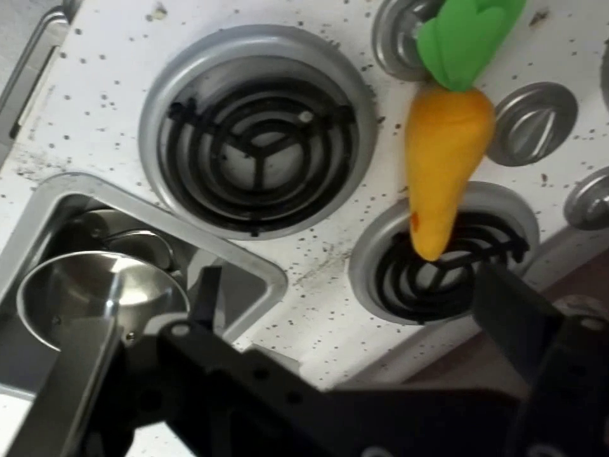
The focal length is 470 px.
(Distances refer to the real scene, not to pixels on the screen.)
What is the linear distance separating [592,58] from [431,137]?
10.4 centimetres

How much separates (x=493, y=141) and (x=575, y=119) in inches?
1.82

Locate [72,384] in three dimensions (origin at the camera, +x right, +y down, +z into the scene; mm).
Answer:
(-45, 30, 87)

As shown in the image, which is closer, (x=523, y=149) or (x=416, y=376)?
(x=523, y=149)

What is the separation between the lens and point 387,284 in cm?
34.0

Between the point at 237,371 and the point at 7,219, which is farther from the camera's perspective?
the point at 7,219

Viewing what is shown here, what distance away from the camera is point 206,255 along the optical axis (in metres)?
0.338

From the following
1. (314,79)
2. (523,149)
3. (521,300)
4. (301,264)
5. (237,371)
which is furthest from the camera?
(301,264)

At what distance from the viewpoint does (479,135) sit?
0.242m

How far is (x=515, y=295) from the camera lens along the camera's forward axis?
13.5 centimetres

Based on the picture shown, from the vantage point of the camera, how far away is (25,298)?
340 mm

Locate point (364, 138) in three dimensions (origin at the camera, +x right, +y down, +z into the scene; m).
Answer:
(0.033, -0.051, 0.266)

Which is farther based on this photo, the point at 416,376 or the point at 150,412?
the point at 416,376

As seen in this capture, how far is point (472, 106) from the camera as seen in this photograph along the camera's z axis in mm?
238

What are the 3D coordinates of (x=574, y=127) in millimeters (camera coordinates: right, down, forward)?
(162, -61, 293)

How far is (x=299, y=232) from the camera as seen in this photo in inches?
12.28

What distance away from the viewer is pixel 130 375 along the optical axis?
4.02 inches

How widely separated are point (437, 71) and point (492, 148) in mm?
84

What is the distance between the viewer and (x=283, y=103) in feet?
0.798

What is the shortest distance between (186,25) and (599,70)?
0.741 feet

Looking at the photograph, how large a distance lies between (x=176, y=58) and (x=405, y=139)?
0.131 metres

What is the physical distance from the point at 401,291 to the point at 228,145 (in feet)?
0.549

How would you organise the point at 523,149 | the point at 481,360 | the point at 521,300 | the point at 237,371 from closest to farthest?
the point at 237,371 < the point at 521,300 < the point at 523,149 < the point at 481,360
